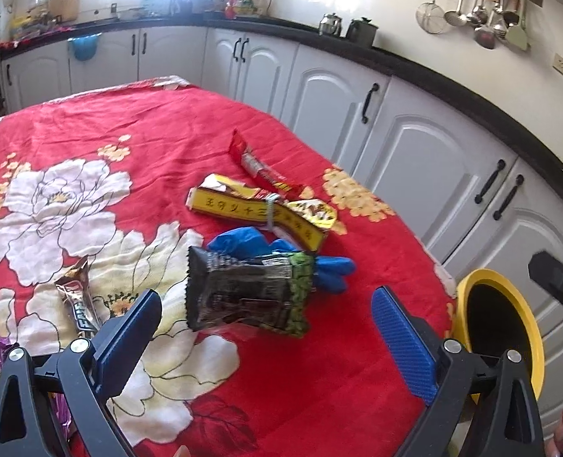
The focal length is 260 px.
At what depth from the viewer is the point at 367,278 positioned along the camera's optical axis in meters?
0.212

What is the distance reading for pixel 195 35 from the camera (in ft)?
3.778

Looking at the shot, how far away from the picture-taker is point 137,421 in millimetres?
92

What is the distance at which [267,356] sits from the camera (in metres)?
0.146

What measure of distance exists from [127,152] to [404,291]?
32.6 centimetres

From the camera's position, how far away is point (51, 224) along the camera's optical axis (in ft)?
0.514

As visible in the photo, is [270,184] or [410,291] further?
[270,184]

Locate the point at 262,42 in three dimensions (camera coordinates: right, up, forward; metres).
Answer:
(-0.067, 0.795, 0.898)

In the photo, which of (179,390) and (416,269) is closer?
(179,390)

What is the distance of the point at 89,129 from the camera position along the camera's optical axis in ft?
0.904

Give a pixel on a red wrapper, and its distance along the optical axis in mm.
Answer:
(259,165), 264 mm

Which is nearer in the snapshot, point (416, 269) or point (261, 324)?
point (261, 324)

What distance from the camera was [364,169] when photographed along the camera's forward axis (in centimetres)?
75.1

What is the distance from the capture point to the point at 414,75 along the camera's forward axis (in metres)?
0.501

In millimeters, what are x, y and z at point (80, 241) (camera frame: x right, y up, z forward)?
(-157, -11, 158)

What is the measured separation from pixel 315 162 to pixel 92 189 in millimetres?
251

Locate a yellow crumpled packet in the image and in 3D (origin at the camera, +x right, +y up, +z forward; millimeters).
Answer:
[264,211], at (-14, 14, 210)

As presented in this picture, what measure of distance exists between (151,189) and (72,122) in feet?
0.822

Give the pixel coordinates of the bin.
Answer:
(532, 333)

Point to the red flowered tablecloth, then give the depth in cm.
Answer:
(104, 123), 29.3 cm

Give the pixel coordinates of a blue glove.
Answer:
(333, 270)

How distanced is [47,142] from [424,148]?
0.776 metres

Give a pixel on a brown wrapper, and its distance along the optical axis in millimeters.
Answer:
(79, 304), 117 millimeters
